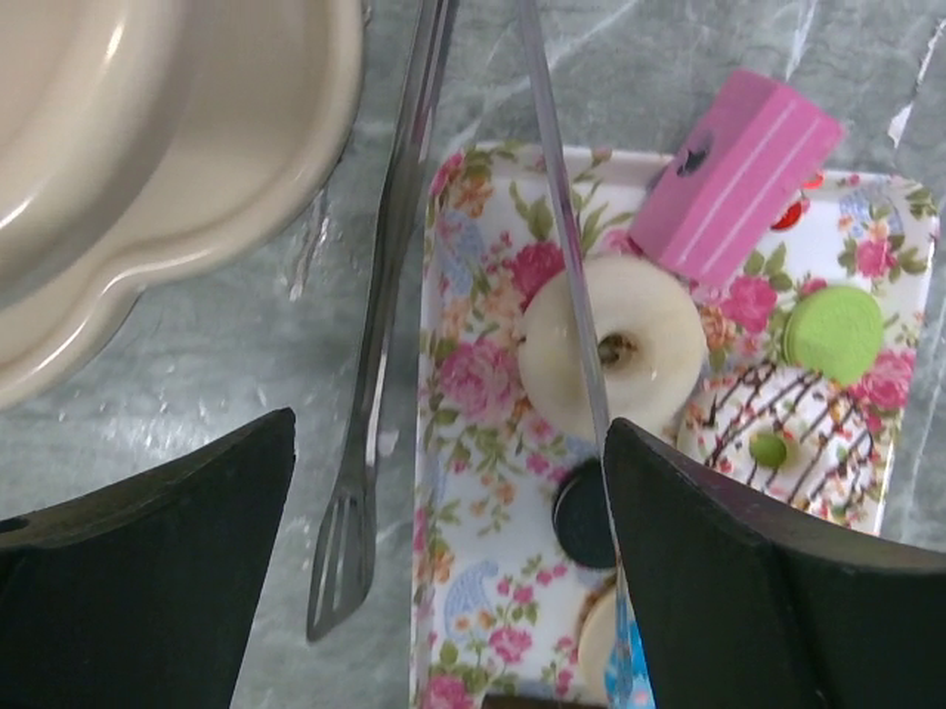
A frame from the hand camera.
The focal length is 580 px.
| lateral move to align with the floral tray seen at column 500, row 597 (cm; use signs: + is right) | 1.9 |
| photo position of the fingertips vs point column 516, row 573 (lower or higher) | higher |
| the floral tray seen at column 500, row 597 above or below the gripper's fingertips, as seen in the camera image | below |
